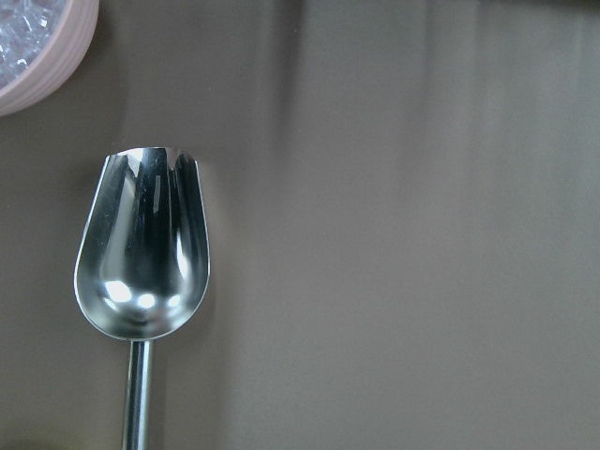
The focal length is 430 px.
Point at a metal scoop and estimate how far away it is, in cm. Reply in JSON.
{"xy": [142, 258], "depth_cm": 32.8}
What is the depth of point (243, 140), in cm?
35.4
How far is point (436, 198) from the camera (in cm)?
35.9
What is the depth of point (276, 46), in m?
0.352
